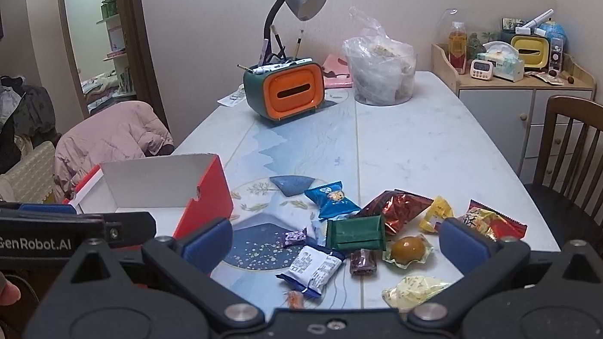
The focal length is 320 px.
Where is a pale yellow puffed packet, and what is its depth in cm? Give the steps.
Position in the image: (443, 208)
Opposite edges: (421, 230), (448, 203)
Size in the image = sqrt((448 - 421)^2 + (230 - 203)^2) = 38 px
Physical size: about 5.5 cm
Distance = focal length * physical size / size in the image = 320 * 5.5 / 38 = 46.3 cm
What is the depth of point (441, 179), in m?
0.571
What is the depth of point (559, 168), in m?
0.921
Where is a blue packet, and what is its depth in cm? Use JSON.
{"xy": [330, 198], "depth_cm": 48.9}
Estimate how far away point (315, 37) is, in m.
1.232
